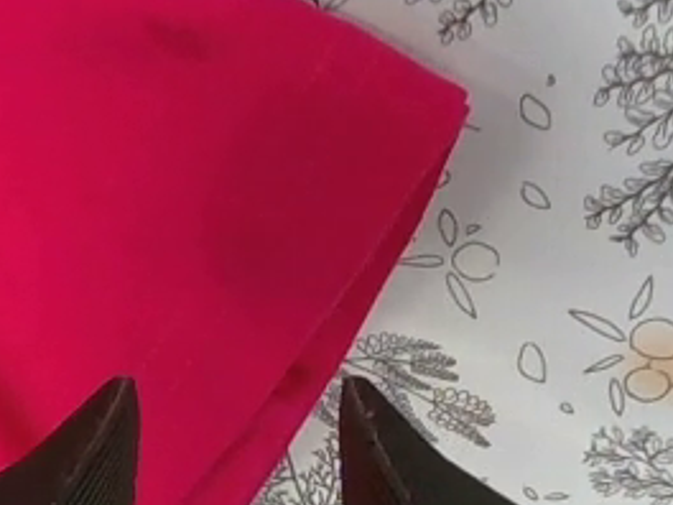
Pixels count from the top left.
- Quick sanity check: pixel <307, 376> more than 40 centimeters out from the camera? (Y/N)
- N
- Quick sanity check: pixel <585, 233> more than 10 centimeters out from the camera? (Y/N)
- Y
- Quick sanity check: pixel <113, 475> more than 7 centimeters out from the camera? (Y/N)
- Y
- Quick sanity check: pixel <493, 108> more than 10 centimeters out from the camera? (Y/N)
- Y
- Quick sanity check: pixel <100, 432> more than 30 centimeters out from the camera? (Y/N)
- N
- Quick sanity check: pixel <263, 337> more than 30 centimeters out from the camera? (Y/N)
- N
